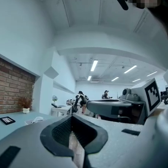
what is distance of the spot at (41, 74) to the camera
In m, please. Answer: 0.9 metres.
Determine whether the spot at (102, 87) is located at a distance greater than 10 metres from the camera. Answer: No.
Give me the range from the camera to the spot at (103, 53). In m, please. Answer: 1.4 metres.
